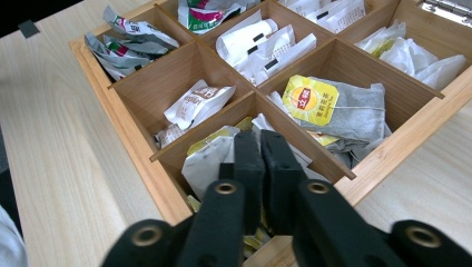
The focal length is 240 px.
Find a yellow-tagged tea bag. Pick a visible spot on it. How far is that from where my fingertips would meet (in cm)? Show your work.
Where the fingertips would meet: at (254, 151), depth ≈ 11.2 cm
Yellow-tagged tea bag: at (310, 96), depth ≈ 15.1 cm
Ahead = object depth − fingertip depth = 15.1 − 11.2 = 3.9 cm
Right of the fingertips ≈ 3.8 cm
Down from the fingertips ≈ -3.2 cm
Straight-line distance = √(ahead² + right² + down²) = √(3.9² + 3.8² + (-3.2)²) = 6.3 cm
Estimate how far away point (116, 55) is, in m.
0.188
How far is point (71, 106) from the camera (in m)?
0.266
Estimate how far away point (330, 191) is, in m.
0.068
